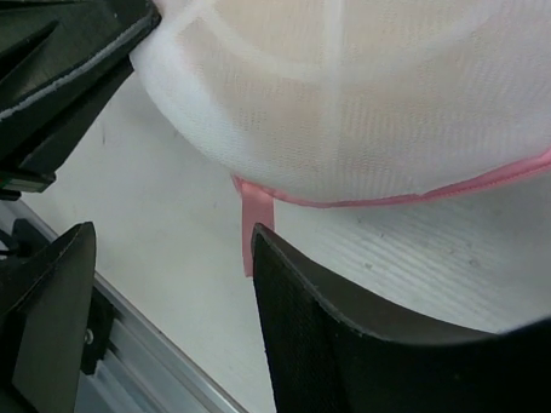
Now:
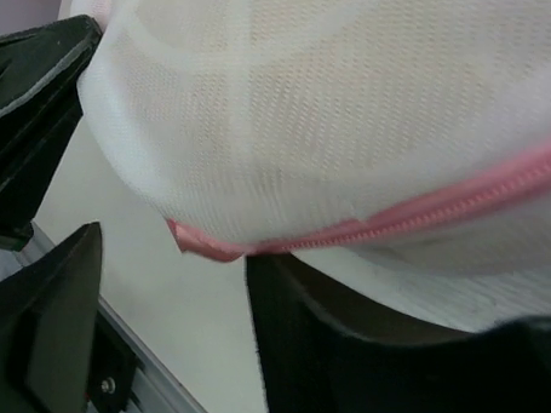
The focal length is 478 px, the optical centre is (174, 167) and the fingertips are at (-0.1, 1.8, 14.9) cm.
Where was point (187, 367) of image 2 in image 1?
[162, 311]
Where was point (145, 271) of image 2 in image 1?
[124, 222]
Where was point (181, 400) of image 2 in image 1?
[160, 346]
